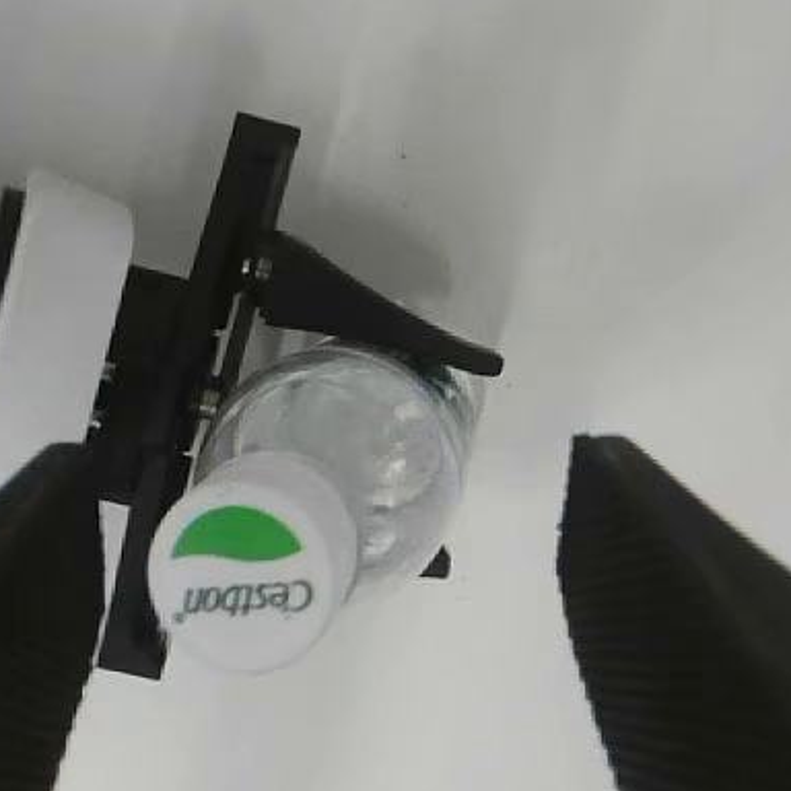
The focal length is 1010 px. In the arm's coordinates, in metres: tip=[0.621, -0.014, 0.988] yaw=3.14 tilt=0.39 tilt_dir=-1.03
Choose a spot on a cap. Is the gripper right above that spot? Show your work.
Cap: at (252, 565)
Spot straight below the gripper: (441, 342)
Gap right in the picture ≈ -0.017 m
Gap up in the picture ≈ -0.016 m
Picture right, in the arm's axes = (cos(yaw), sin(yaw)) = (cos(3.14), sin(3.14)) = (-1.000, 0.002)
Picture up, in the arm's axes = (-sin(yaw), cos(yaw)) = (-0.002, -1.000)
Move = gap right · picture right + gap up · picture up = -0.017 · (-1.000, 0.002) + (-0.016) · (-0.002, -1.000) = (0.017, 0.016) m
Goal = tip + move = (0.621, -0.014) + (0.017, 0.016) = (0.638, 0.002) m
Distance to move = √(0.017² + 0.016²) = 0.023 m
Lined up (within 0.02 m)? 0.023 ≥ 0.02, so no
